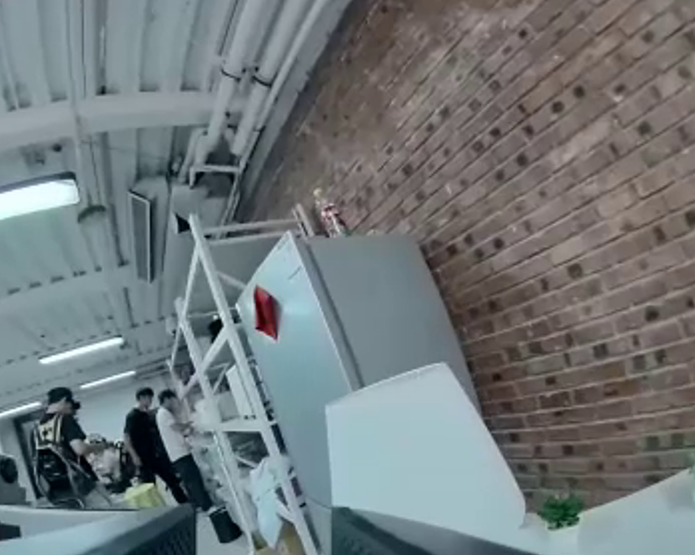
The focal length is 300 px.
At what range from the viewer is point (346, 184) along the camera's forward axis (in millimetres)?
1521

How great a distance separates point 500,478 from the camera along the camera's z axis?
239 mm

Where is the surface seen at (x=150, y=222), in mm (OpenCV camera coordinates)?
(-1433, -492, 2010)

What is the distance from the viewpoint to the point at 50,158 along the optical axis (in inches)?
53.09

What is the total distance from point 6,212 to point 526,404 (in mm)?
2594

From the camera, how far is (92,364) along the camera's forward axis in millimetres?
3195

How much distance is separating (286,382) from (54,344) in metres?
4.562

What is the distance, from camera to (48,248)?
6.200ft

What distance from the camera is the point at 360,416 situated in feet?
1.005

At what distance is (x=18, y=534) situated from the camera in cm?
4.7

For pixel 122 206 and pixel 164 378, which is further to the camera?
pixel 164 378

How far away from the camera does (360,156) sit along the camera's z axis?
142.9 cm

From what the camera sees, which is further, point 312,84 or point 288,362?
point 312,84

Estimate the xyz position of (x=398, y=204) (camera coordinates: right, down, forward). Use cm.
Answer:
(21.2, -30.0, 131.9)

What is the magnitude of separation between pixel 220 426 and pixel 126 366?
301.1 cm

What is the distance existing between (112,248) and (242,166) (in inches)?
67.77

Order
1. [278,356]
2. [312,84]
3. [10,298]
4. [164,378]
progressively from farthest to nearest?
1. [164,378]
2. [10,298]
3. [312,84]
4. [278,356]

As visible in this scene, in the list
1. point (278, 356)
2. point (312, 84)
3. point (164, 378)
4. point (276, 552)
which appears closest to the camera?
point (278, 356)

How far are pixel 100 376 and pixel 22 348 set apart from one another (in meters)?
1.329

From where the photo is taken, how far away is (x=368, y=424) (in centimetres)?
29.8

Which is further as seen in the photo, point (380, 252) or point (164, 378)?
point (164, 378)

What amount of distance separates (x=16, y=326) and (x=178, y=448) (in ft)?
8.821

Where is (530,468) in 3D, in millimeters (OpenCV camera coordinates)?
(712, 626, 941)
